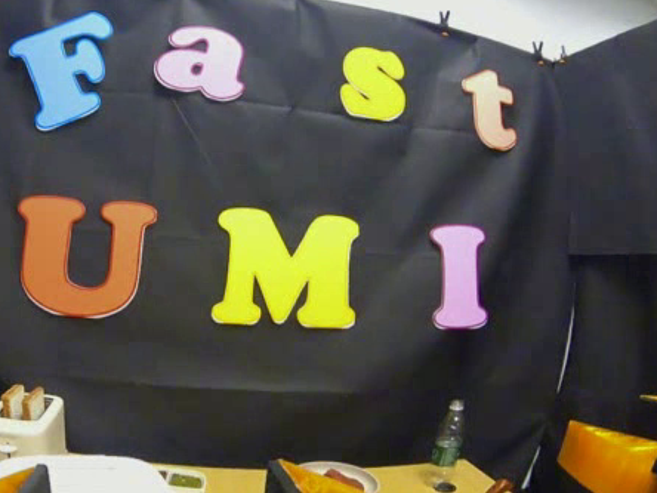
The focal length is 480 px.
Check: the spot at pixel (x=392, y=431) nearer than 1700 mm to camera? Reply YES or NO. YES
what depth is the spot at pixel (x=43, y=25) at 908 mm
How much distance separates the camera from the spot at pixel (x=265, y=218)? 1059 mm
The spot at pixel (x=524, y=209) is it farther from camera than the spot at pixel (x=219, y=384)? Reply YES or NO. YES
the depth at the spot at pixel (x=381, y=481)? 858 mm
